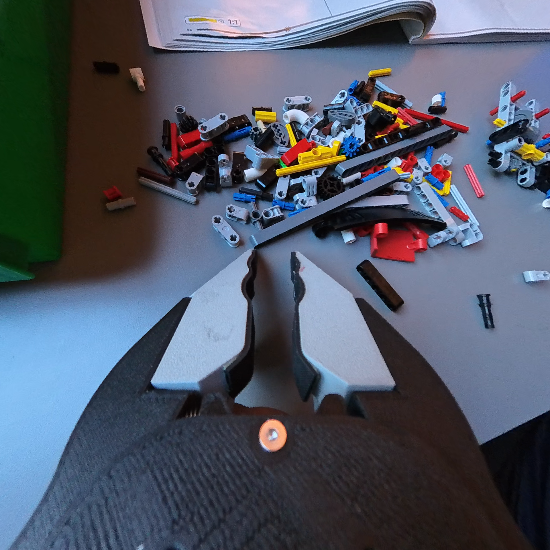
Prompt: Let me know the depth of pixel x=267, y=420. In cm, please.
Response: Close to 5 centimetres.

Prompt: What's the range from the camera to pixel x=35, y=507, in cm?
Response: About 11 centimetres from the camera.

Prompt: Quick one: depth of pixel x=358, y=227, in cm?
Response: 17 centimetres from the camera.

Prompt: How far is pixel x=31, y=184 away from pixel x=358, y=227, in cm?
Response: About 19 centimetres, straight-line.

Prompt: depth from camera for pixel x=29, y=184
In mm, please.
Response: Roughly 116 millimetres.

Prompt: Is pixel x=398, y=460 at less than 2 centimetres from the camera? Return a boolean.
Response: false

